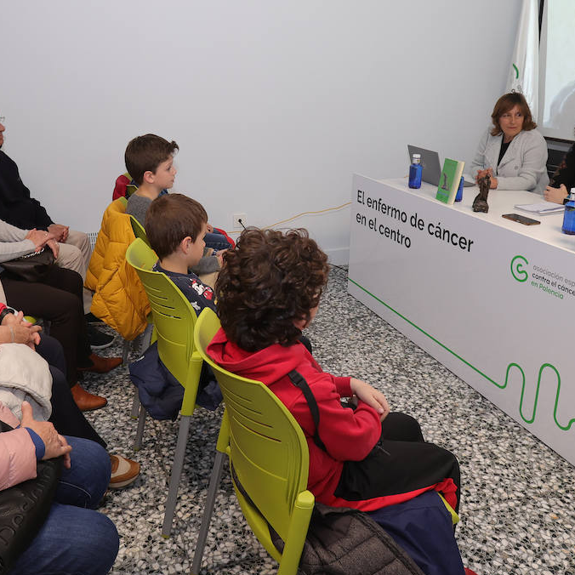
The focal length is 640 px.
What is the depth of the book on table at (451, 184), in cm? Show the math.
Edges: (455, 160), (444, 203)
Physical size ≈ 21.3 cm
Size in the image = √((455 − 444)² + (203 − 160)²) = 44 px
Depth = focal length × physical size / size in the image = 640 × 21.3 / 44 = 309.8 cm
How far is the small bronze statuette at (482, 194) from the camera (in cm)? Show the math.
Edges: (487, 174), (484, 213)
Physical size ≈ 17.8 cm
Size in the image = √((487 − 484)² + (213 − 174)²) = 39 px
Depth = focal length × physical size / size in the image = 640 × 17.8 / 39 = 292.1 cm
